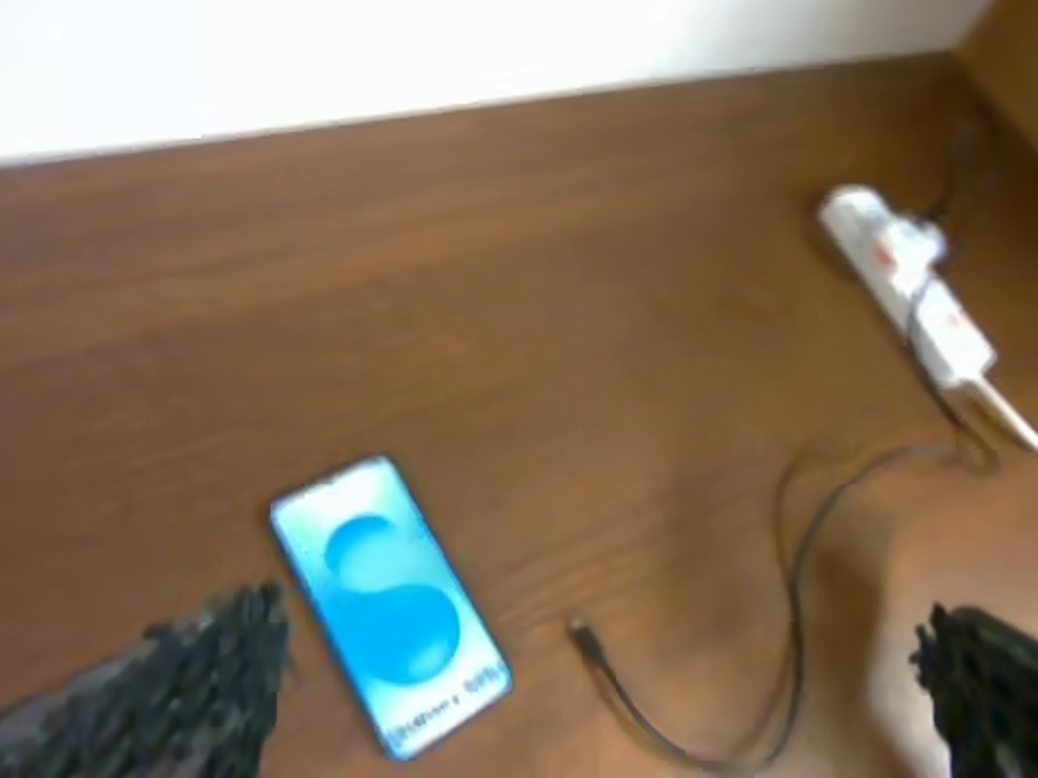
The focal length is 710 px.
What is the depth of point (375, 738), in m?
0.369
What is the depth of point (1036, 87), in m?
0.865
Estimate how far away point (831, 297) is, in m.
0.641
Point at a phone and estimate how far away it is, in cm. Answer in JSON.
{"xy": [411, 640], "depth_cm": 38.9}
